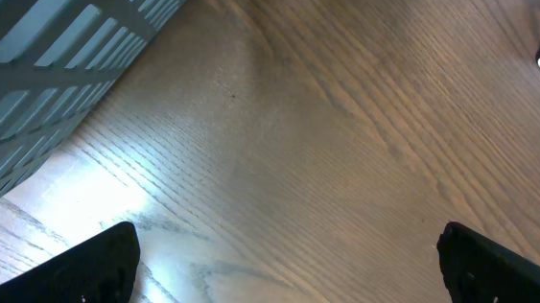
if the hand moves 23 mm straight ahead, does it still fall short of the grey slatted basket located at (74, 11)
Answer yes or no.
Yes.
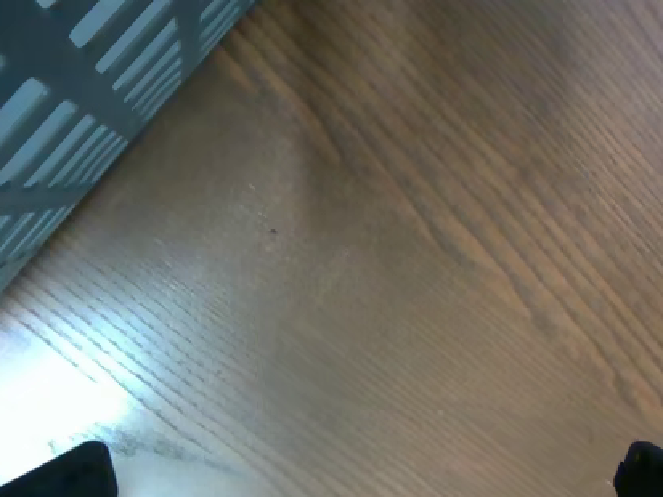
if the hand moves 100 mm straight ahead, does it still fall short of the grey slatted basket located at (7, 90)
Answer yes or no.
No.
